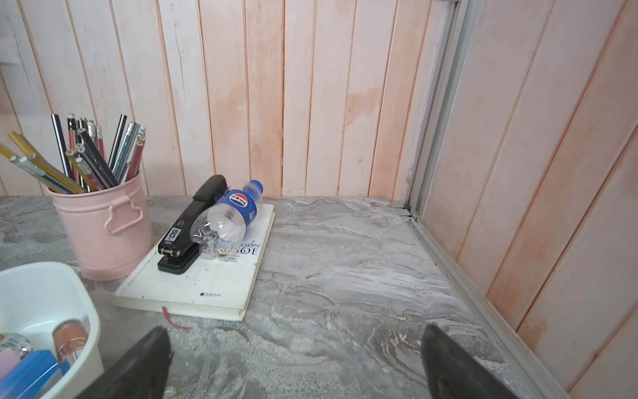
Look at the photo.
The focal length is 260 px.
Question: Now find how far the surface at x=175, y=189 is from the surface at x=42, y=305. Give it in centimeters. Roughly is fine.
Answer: That's roughly 30 cm.

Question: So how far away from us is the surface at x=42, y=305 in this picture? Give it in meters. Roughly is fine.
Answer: 0.25 m.

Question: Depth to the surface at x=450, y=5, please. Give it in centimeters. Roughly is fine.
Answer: 45 cm.

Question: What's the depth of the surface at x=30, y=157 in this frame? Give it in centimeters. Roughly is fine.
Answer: Roughly 22 cm.

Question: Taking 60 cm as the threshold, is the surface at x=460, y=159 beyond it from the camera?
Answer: no

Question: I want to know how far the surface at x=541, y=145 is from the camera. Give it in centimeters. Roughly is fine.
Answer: Roughly 33 cm from the viewpoint.

